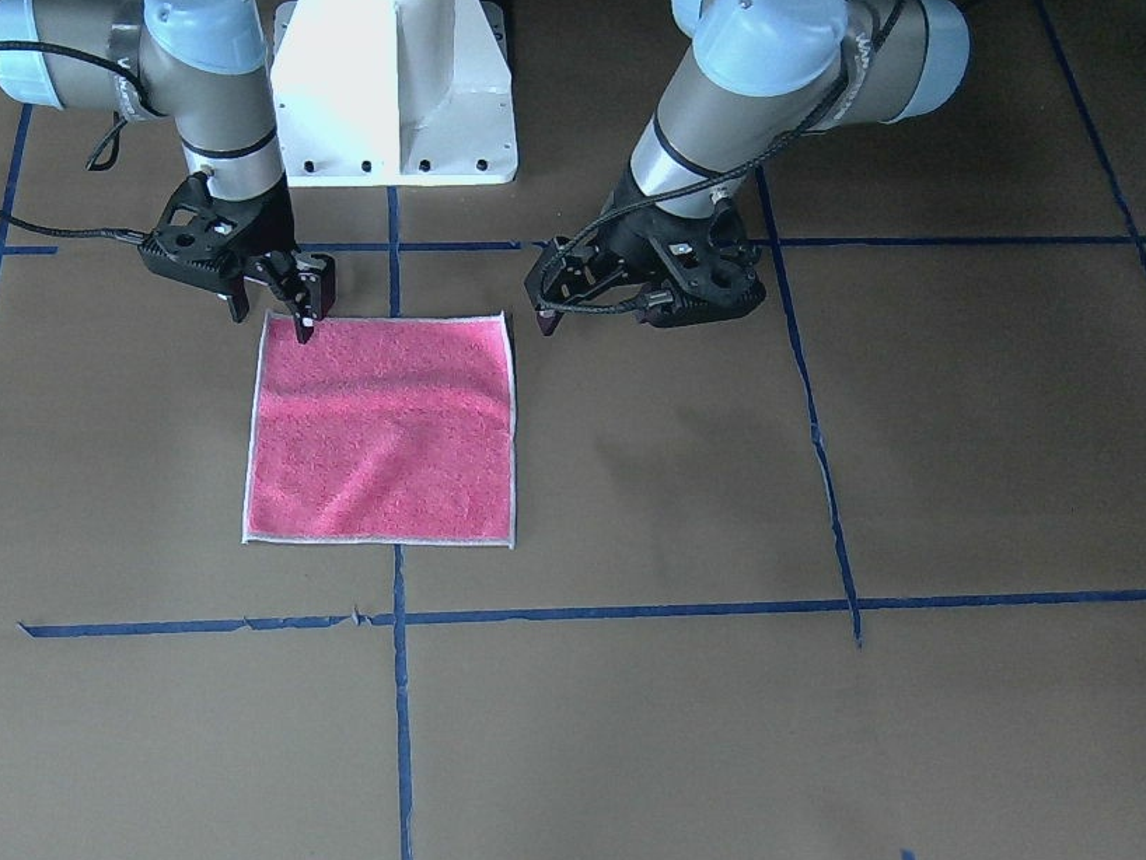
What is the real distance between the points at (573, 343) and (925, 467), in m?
0.36
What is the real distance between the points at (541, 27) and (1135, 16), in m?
0.74
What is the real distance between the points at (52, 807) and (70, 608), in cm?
16.4
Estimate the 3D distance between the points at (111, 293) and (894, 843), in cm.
86.9
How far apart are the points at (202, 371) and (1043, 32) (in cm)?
108.8
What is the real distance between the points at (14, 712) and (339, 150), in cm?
64.1
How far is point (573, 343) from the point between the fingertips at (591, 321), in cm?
13.5
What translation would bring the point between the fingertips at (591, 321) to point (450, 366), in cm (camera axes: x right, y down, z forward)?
-12.3, 2.2, 11.2
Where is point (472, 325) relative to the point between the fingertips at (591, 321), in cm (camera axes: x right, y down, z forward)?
-10.1, -2.1, 13.4
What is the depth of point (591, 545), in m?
0.88
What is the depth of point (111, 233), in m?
0.99
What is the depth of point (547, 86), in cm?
109.9
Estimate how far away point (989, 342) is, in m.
0.98
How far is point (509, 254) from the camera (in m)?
1.00
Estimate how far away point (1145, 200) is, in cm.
107.0
